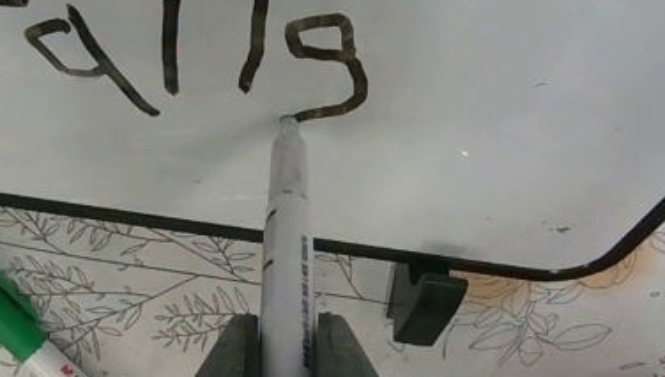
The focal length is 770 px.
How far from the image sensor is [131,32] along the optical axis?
0.160 m

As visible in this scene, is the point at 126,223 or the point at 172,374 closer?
the point at 126,223

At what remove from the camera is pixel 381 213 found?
8.29 inches

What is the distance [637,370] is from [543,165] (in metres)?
0.115

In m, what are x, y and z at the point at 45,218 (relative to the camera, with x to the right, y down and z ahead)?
(-0.089, 0.009, 0.230)

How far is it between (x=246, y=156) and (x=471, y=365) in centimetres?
11.7

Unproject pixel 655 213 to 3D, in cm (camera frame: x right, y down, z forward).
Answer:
(8.7, 0.7, 21.1)

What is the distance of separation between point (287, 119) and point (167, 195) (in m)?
0.047

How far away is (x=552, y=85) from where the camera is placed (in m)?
0.172

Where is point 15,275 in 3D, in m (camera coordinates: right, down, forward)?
(-0.099, 0.027, 0.230)

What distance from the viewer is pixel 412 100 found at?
17.6 centimetres

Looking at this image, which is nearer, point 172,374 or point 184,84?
point 184,84

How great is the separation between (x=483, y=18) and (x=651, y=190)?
0.255ft

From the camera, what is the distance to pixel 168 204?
0.688ft

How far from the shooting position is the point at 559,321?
0.262 meters

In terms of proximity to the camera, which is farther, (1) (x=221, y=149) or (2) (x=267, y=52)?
(1) (x=221, y=149)

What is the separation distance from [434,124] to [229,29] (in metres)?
0.054

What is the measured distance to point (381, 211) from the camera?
0.211 meters

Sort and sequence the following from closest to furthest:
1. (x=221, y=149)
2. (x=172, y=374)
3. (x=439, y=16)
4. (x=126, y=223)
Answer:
(x=439, y=16)
(x=221, y=149)
(x=126, y=223)
(x=172, y=374)

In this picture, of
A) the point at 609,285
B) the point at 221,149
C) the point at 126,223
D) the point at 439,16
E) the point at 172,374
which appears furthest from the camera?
the point at 609,285

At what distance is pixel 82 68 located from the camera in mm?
169

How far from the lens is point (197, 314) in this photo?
24.1 centimetres

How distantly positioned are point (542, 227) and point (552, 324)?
6.1cm
